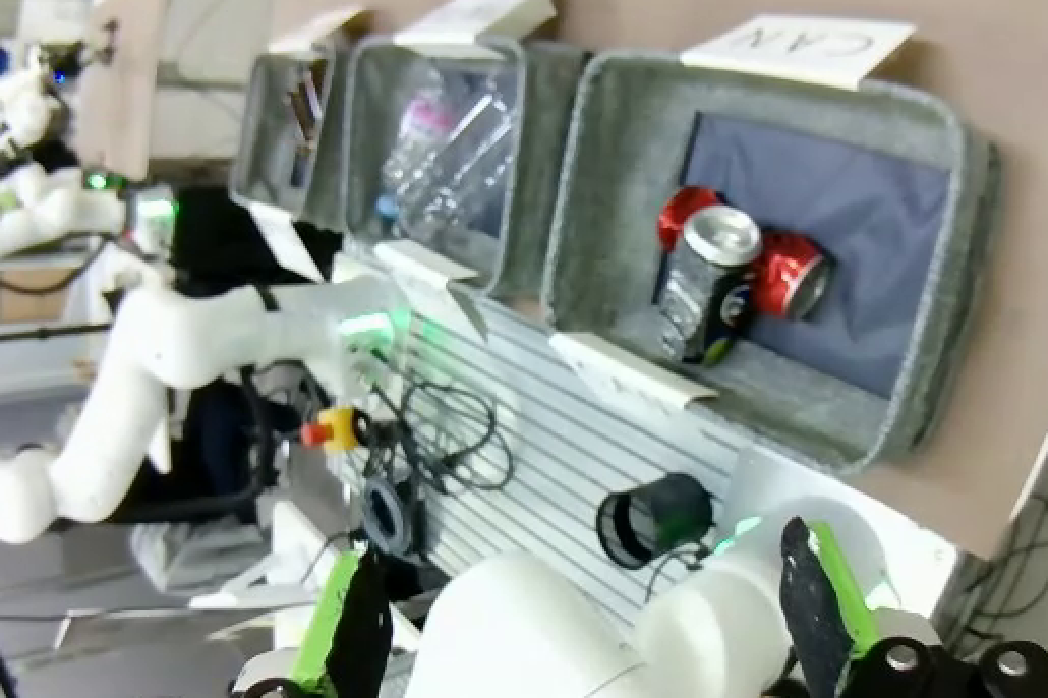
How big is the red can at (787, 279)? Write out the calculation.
Real span ≈ 6.0 cm
Endpoints: (774, 317), (804, 236)
Apparent span = √((804 − 774)² + (317 − 236)²) = 86 px
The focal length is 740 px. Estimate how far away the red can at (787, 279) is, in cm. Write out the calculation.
Distance = focal length × real span ÷ apparent span = 740 × 6.0 ÷ 86 = 51.6 cm
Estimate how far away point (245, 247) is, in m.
2.017
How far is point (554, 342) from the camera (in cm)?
55.9
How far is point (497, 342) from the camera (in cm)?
98.3
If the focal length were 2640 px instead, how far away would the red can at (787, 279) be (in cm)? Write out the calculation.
Distance = focal length × real span ÷ apparent span = 2640 × 6.0 ÷ 86 = 184.2 cm
